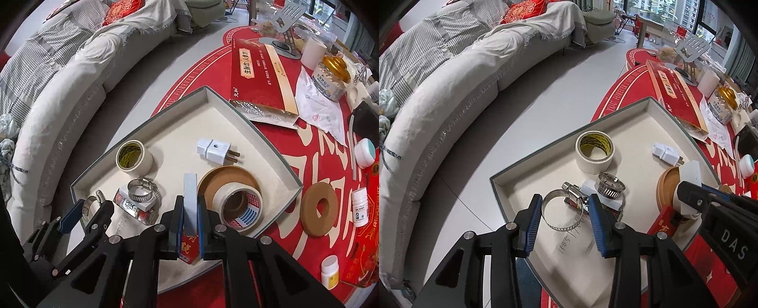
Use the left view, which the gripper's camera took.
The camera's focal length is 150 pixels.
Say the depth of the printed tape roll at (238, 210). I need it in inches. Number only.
6.5
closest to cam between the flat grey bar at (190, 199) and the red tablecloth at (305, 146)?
flat grey bar
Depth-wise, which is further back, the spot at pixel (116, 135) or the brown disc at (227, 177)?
spot at pixel (116, 135)
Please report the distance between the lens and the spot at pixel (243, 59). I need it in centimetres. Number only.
24.6
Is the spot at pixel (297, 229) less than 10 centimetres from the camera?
no
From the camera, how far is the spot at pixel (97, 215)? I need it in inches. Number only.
4.5
